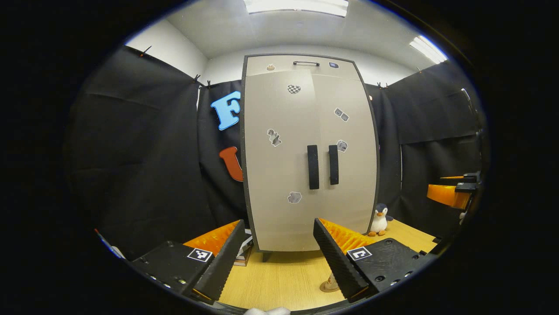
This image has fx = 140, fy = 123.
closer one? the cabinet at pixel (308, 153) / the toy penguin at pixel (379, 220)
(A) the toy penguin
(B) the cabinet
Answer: (B) the cabinet
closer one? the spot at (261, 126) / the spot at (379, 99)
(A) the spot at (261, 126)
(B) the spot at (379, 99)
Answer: (A) the spot at (261, 126)
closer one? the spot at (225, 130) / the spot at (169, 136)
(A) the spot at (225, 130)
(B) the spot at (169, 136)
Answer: (B) the spot at (169, 136)
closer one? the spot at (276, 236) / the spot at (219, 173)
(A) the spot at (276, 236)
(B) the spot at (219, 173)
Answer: (A) the spot at (276, 236)
